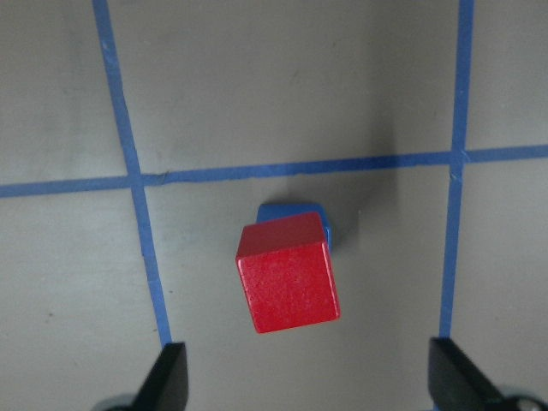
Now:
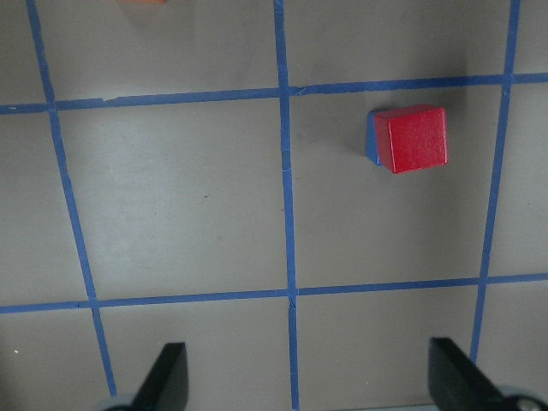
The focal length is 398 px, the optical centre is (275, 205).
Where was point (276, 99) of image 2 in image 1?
[127, 191]
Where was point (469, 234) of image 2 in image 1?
[415, 357]
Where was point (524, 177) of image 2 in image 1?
[488, 286]
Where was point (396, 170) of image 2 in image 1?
[260, 330]
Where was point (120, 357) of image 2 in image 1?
out of view
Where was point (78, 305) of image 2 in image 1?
out of view
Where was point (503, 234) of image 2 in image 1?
hidden
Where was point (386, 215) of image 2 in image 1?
[298, 335]
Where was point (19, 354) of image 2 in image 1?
out of view
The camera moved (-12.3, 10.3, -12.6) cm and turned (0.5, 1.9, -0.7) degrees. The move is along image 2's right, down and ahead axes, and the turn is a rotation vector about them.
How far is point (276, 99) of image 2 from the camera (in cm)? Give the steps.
Match in image 1: (127, 191)
Lens distortion: small
Without the rotation = (127, 191) rotated by (-0.5, -1.9, 0.7) degrees = (112, 192)
Disparity in x = 112 - 276 = -164 px
Pixels from centre = 112 - 275 = -163 px
Depth = (focal length * move right - pixels from centre * move ahead) / disparity = (398 * (-12.3) - (-163) * (-12.6)) / (-164) = (-4895.4 - 2053.8) / (-164) = -6949.2 / (-164) = 42.4 cm
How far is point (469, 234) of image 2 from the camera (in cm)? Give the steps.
Match in image 1: (415, 357)
Lens distortion: small
Without the rotation = (415, 357) rotated by (-0.5, -1.9, 0.7) degrees = (399, 361)
Disparity in y = 361 - 234 = 127 px
Pixels from centre = 361 - 205 = 156 px
Depth = (focal length * move down - pixels from centre * move ahead) / disparity = (398 * 10.3 - 156 * (-12.6)) / 127 = (4099.4 - (-1965.6)) / 127 = 6065 / 127 = 47.8 cm
